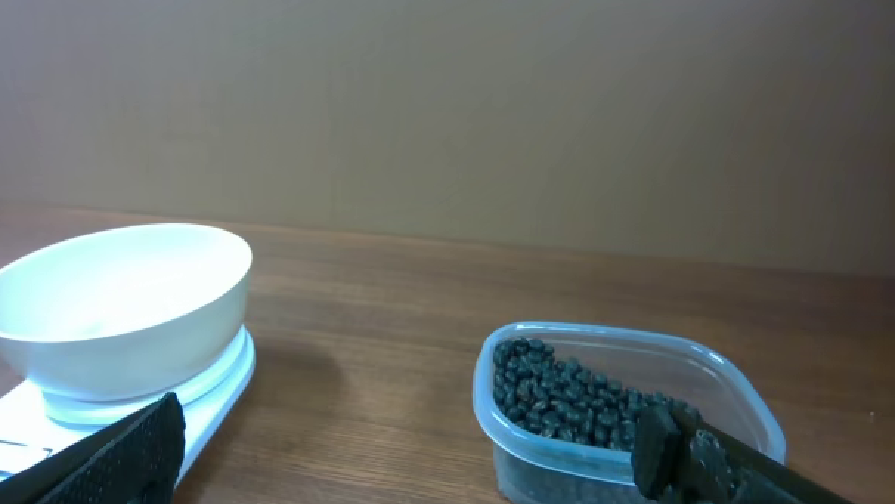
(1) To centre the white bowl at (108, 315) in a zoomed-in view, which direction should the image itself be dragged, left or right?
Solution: right
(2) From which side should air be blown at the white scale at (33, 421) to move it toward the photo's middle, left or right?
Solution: left
